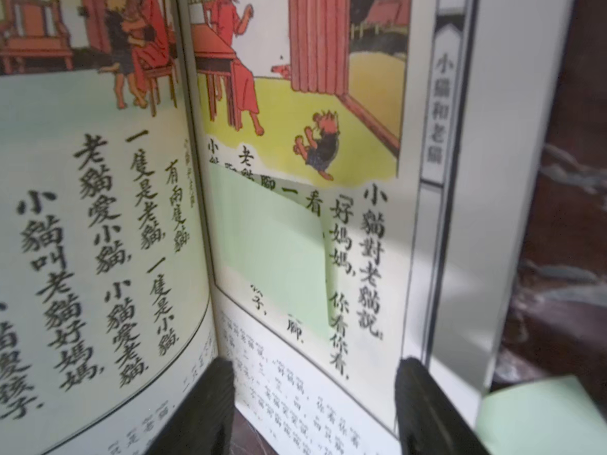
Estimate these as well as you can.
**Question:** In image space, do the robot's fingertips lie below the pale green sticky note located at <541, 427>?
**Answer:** No.

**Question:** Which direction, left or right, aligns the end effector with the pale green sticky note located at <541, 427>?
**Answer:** From the hand's current position, the pale green sticky note located at <541, 427> is to the right.

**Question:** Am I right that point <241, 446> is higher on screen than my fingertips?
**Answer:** No.

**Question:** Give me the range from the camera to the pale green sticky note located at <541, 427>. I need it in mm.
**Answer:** From where the picture was taken, the pale green sticky note located at <541, 427> is about 93 mm away.

